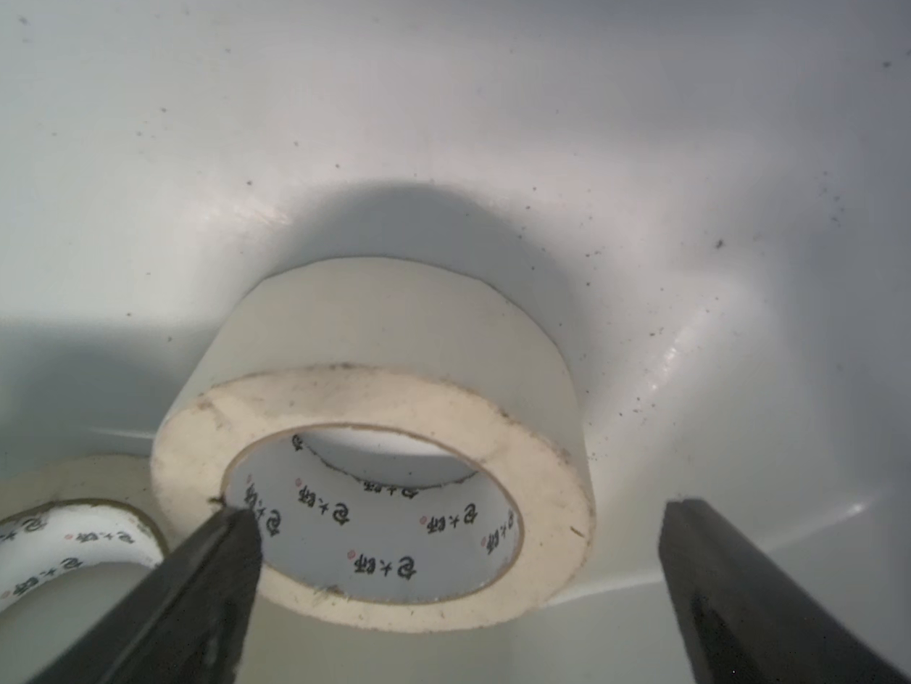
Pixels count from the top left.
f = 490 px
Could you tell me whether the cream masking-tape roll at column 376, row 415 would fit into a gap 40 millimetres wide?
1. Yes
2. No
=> 2.
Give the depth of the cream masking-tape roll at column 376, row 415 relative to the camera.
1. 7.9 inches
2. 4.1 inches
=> 2.
